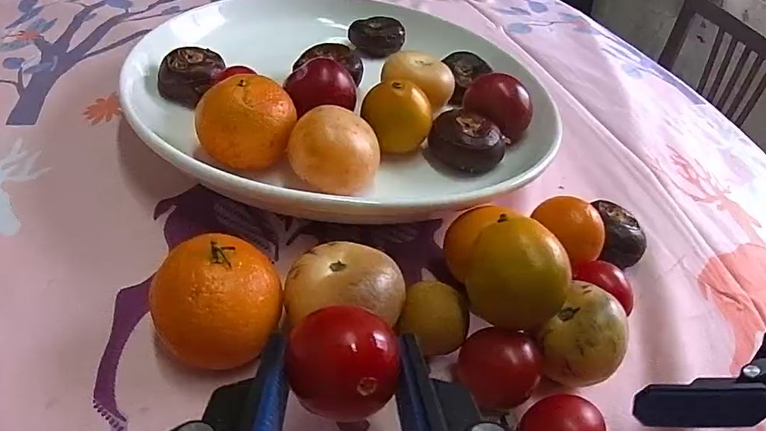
Ranking the pale yellow fruit near x=336, y=273 and the white plate near x=264, y=32 by depth, the farther comes out as the white plate.
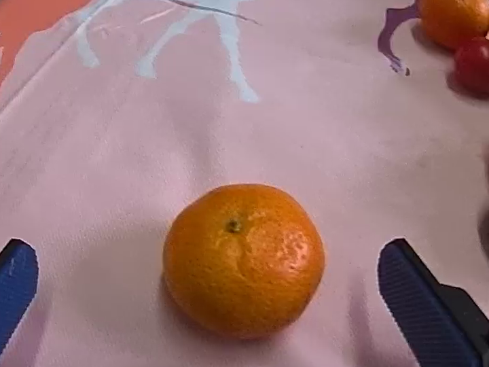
Ranking the orange near x=244, y=258 and the dark red tomato near x=482, y=68 by depth, the farther comes out as the dark red tomato.
